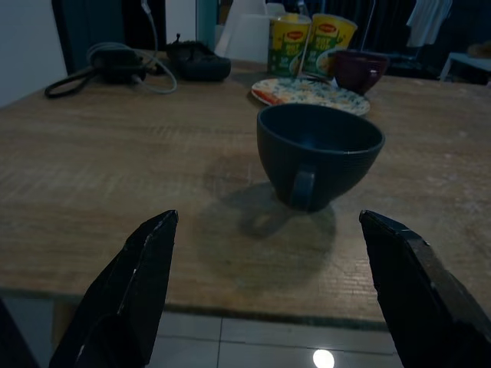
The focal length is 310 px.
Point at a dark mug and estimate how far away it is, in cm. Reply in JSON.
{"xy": [317, 136], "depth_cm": 28.6}
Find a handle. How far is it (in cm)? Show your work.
Pixel: (301, 197)
Edges: (298, 208), (307, 166)
Size in the image = sqrt((307 - 298)^2 + (208 - 166)^2) = 43 px
Physical size ≈ 2.8 cm
Depth = focal length * physical size / size in the image = 310 * 2.8 / 43 = 20.2 cm
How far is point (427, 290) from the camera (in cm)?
6.9
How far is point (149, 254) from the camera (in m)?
0.080
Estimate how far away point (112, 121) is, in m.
0.384
